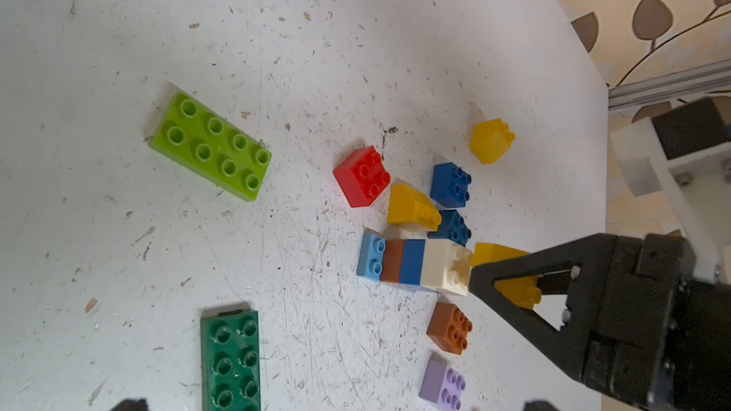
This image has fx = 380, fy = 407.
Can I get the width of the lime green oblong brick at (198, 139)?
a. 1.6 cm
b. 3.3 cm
b.
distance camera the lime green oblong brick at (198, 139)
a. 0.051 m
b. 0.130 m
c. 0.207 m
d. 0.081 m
c.
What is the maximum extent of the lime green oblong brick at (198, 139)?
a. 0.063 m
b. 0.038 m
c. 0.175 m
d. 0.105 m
a.
